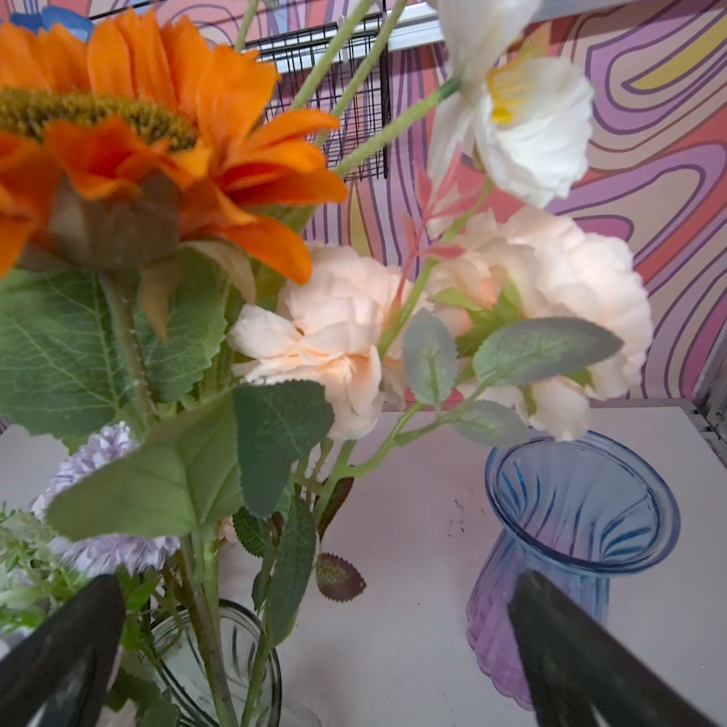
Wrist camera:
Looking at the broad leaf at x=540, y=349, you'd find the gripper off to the left in this shot.
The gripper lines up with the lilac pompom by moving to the left.
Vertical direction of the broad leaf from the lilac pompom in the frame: up
